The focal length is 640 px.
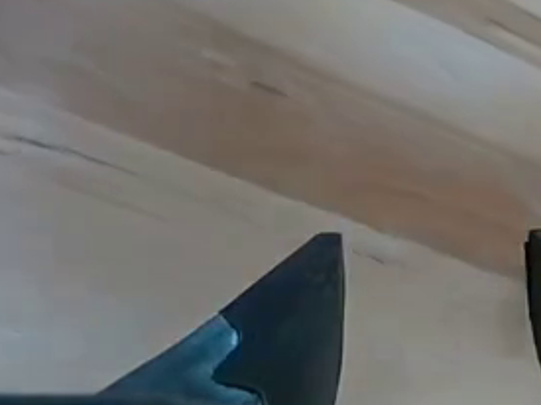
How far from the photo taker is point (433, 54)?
0.399 ft

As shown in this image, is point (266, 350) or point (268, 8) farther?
point (268, 8)

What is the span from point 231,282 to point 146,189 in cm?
2.5

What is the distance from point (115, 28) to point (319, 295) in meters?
0.067

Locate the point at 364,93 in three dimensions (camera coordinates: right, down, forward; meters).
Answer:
(0.019, -0.021, 0.123)

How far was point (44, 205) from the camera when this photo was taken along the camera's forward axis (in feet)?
0.420

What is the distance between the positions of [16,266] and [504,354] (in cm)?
10.1

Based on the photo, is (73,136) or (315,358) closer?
(315,358)

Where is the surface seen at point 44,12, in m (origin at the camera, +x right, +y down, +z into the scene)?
(-0.040, -0.034, 0.120)

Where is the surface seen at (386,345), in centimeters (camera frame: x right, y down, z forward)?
(2.5, 3.0, 13.6)

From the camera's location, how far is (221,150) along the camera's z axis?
0.126 meters

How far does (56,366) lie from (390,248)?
69 millimetres

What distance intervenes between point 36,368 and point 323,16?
0.088 m

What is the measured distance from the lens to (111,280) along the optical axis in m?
0.132

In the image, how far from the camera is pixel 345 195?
0.421ft

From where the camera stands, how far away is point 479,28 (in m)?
0.121

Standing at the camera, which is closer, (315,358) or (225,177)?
(315,358)

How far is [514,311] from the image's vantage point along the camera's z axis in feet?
0.442

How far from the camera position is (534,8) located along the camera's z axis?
0.120 m

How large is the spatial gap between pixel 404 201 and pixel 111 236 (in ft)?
0.188

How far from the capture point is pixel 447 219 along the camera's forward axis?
0.130m
